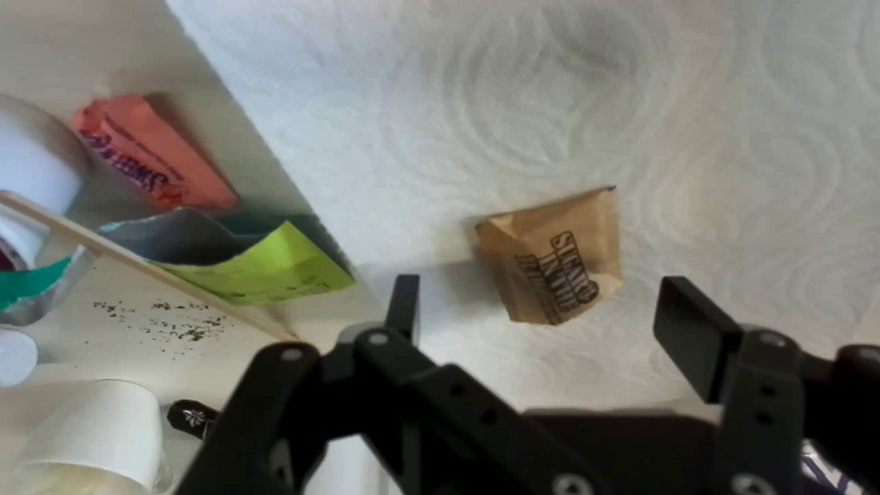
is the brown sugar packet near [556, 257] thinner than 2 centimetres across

no

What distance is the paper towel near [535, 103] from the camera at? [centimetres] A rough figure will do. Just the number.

14

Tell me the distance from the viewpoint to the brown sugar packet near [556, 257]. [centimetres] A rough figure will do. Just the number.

16

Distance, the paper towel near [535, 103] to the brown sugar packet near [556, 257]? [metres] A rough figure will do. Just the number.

0.05

